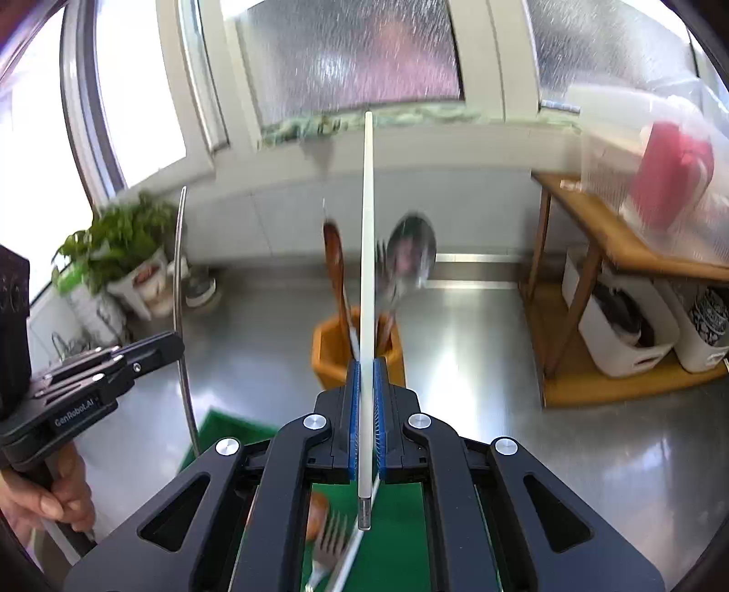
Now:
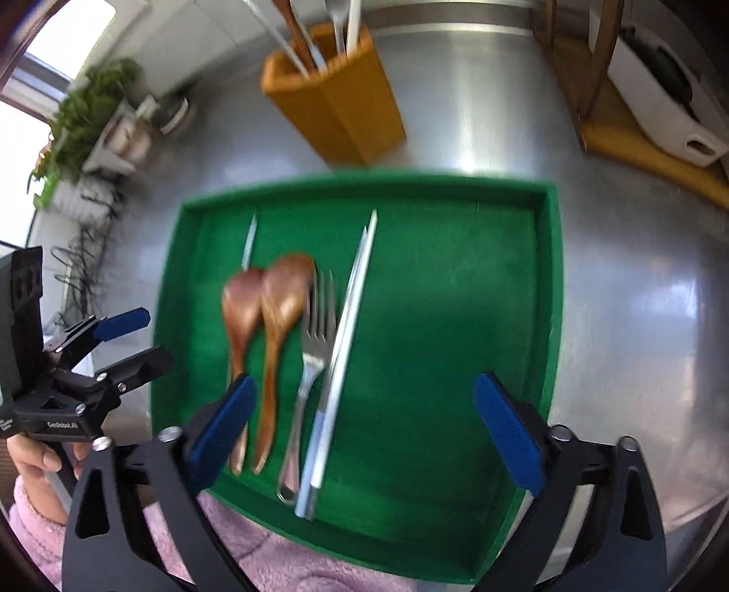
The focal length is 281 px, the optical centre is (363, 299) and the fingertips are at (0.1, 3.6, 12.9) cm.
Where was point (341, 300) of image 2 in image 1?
[347, 536]
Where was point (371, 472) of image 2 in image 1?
out of view
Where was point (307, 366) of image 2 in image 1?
[315, 570]
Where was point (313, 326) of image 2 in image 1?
[325, 543]
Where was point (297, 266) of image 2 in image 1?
[316, 502]
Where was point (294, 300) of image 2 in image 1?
[311, 524]
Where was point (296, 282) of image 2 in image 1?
[314, 512]
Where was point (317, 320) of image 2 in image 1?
[328, 540]
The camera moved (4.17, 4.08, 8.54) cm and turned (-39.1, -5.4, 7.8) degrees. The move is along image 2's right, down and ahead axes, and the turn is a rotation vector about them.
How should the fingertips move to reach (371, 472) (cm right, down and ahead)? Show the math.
Same point in image 1: out of view, so can't triangulate
Estimated depth ≈ 16.6 cm
Right of the camera ≈ 0.5 cm
Down from the camera ≈ 11.8 cm
Offset = (right, down, depth) - fingertips = (0.5, 11.8, 16.6) - (0.1, 3.6, 12.9) = (0.4, 8.2, 3.7) cm
If I closed now, would that point be between the fingertips? no
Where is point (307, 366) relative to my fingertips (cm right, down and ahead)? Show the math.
Same point in image 1: (315, 570)
Lens distortion: significant, but it mostly cancels in the depth
With the camera's turn undone = (315, 570) rotated by (39.1, 5.4, -7.8) degrees = (368, 324)
Shift in x = 368 - 307 = 61 px
Pixels from centre = 368 - 363 = 5 px
Depth = (focal length × move right - pixels from centre × move ahead) / shift = (281 × 4.17 - 5 × 8.54) / 61 = (1171.77 - 42.7) / 61 = 1129.07 / 61 = 18.5 cm
Right of the camera ≈ -3.8 cm
Down from the camera ≈ 4.6 cm
Offset = (right, down, depth) - fingertips = (-3.8, 4.6, 18.5) - (0.1, 3.6, 12.9) = (-3.9, 1.0, 5.6) cm
If I closed now, would that point be between the fingertips? no
